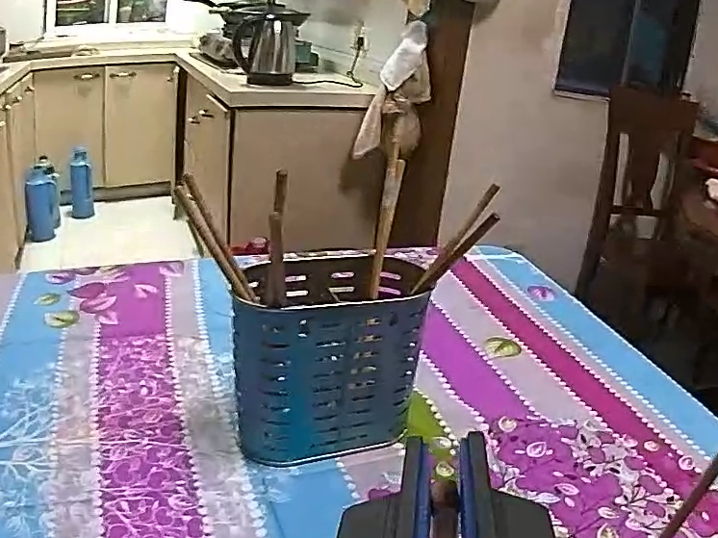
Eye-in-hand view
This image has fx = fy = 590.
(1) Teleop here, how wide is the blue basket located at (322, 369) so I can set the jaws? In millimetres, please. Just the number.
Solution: 140
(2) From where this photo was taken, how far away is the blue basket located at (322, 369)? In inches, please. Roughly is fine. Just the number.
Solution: 17
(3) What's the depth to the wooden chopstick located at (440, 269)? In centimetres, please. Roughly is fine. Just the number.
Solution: 44
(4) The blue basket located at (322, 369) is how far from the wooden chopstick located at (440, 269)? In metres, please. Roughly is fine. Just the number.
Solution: 0.11
